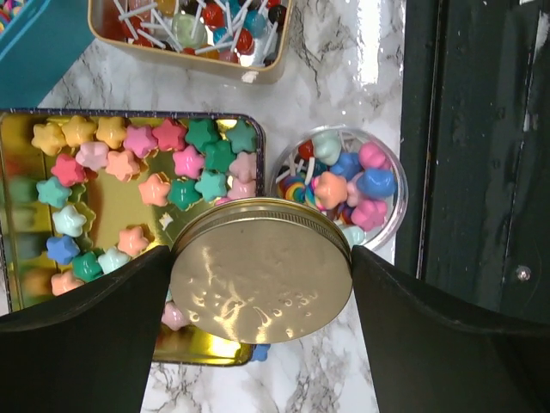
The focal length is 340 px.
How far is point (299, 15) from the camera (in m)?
0.234
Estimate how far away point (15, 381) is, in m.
0.060
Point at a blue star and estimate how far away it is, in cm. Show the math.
Pixel: (64, 249)
Edges: (63, 236), (63, 264)
Size in the image = 264 - 236 = 28 px
Physical size ≈ 2.2 cm
Distance = focal length * physical size / size in the image = 340 * 2.2 / 28 = 26.7 cm
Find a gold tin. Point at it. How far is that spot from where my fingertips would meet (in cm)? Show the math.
Where the fingertips would meet: pixel (262, 253), depth ≈ 14.9 cm
Gold tin: pixel (262, 273), depth ≈ 14.3 cm
Forward = object depth - fingertip depth = 14.3 - 14.9 = -0.6 cm
Right of the fingertips ≈ 0.0 cm
Down from the fingertips ≈ 0.8 cm
Distance = sqrt(forward^2 + right^2 + down^2) = sqrt((-0.6)^2 + 0.0^2 + 0.8^2) = 1.0 cm
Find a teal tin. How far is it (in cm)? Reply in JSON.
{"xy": [48, 34], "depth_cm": 20.6}
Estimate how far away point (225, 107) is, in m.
0.248
